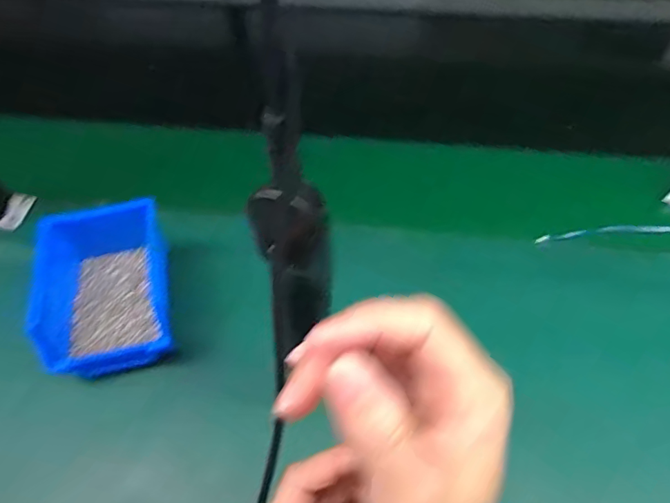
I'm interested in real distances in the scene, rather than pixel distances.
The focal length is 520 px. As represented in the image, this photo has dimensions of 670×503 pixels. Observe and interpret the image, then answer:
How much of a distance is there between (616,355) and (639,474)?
112 mm

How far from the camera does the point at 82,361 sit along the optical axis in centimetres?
45.3

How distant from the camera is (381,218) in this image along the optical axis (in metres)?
0.571

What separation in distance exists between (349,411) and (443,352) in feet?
0.122

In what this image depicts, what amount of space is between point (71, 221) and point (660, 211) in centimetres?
61.3

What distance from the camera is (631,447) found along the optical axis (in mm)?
511

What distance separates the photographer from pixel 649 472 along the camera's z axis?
19.50 inches

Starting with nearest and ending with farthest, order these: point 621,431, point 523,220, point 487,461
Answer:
point 487,461 < point 621,431 < point 523,220

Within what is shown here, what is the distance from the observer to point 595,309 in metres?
0.552

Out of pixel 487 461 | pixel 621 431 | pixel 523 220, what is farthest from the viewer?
pixel 523 220

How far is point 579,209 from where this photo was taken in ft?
1.916

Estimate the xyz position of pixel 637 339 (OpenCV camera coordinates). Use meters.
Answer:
(0.304, 0.089, 0.529)

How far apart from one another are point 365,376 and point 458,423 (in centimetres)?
4.1

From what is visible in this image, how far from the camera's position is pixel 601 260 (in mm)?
550

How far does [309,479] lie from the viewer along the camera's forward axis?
23.9 centimetres

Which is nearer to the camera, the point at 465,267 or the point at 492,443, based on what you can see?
the point at 492,443

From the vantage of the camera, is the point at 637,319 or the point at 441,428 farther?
the point at 637,319

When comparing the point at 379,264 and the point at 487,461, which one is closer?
the point at 487,461

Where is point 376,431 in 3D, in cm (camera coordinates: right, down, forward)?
(1.2, 5.4, 15.6)

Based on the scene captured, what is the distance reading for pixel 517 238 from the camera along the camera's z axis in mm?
576

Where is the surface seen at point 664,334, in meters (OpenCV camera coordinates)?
(0.323, 0.081, 0.515)

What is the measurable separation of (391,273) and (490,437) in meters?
0.411
